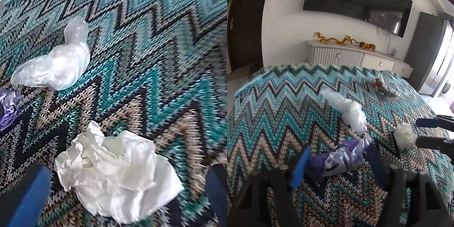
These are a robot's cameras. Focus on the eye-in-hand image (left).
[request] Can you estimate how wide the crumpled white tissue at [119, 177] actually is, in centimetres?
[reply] The crumpled white tissue at [119, 177]: about 6.4 cm.
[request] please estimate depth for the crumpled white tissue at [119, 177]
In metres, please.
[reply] That's 0.134 m.
